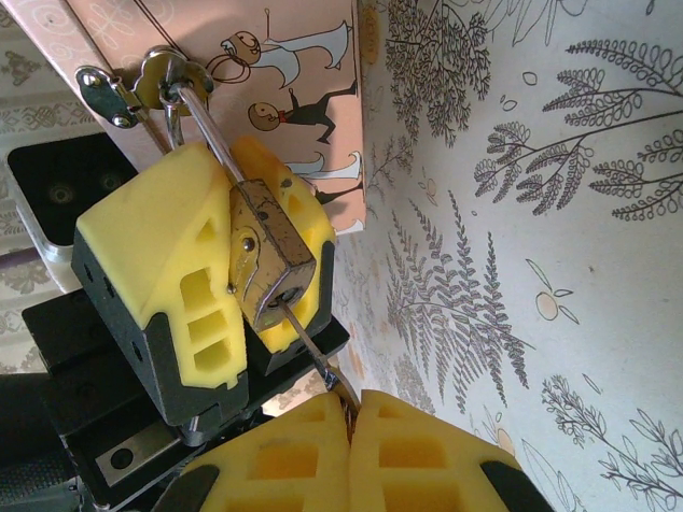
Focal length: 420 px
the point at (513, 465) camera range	6.3 cm.
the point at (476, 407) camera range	17.0 cm.
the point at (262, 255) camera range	9.3 cm.
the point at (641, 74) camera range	7.2 cm.
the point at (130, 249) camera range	9.4 cm.
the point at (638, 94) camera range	7.4 cm.
